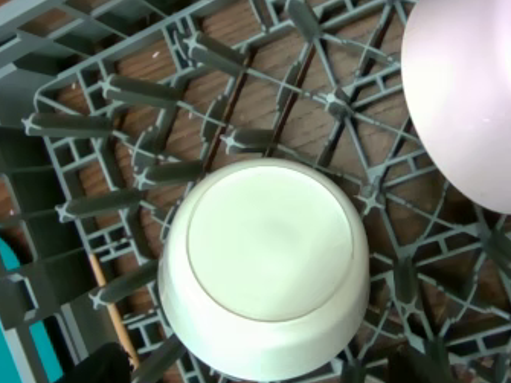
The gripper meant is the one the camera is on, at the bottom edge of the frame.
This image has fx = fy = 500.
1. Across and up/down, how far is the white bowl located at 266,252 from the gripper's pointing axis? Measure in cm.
Shift 0.4cm to the right and 5.4cm down.
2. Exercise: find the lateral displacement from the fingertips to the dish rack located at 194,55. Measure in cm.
3.3cm to the left or so.
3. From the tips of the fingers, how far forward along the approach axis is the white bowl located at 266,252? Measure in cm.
About 13.1cm, forward only.
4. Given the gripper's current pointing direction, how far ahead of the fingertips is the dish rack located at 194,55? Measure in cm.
The dish rack located at 194,55 is 18.5cm ahead.
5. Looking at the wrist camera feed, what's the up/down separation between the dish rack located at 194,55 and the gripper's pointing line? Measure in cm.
Estimate: 2.9cm up.
